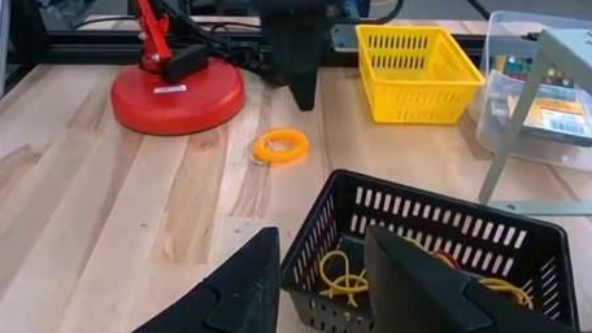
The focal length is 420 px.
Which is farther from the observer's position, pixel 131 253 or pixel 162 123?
pixel 162 123

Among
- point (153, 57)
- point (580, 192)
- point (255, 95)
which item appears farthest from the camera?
point (255, 95)

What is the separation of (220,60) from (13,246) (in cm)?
29.7

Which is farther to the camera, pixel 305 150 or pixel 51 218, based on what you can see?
pixel 305 150

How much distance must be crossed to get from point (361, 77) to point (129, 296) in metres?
0.38

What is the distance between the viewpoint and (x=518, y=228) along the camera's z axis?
272 mm

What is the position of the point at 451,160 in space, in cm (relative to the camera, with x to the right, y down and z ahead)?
(15.0, -0.6, 40.9)

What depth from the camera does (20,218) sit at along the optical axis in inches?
13.15

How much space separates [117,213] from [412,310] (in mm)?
312

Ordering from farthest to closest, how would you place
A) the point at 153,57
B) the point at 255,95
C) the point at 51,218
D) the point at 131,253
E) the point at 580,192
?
the point at 255,95
the point at 153,57
the point at 580,192
the point at 51,218
the point at 131,253

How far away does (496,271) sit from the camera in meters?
0.29

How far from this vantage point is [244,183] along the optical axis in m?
0.37

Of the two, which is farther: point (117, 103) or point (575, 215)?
point (117, 103)

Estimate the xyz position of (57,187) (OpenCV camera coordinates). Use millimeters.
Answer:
(-209, 18, 365)

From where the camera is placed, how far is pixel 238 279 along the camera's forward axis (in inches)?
2.93

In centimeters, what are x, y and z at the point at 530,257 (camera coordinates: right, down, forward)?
(15.2, 5.9, 27.3)

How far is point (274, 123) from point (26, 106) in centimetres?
28.2

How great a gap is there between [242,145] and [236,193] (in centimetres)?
7.1

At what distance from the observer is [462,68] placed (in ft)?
1.50

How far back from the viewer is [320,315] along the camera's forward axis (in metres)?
0.25

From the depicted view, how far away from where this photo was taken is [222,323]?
6.0cm

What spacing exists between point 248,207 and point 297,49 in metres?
0.13

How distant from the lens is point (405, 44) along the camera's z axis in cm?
53.6
